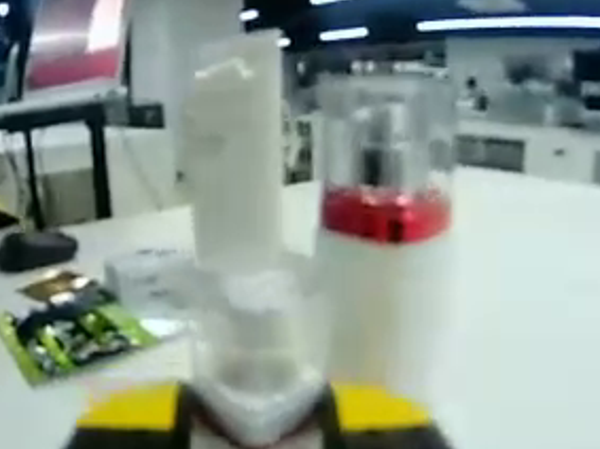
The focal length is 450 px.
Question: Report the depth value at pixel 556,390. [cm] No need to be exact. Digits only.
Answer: 23

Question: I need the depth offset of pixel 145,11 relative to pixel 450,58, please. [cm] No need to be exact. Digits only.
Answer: -69

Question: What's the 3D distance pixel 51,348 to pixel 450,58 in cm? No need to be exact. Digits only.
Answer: 554

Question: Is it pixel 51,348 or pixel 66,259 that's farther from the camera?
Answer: pixel 66,259

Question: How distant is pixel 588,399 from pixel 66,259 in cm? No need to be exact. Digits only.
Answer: 49

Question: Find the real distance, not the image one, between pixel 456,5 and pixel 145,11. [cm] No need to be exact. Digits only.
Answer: 367

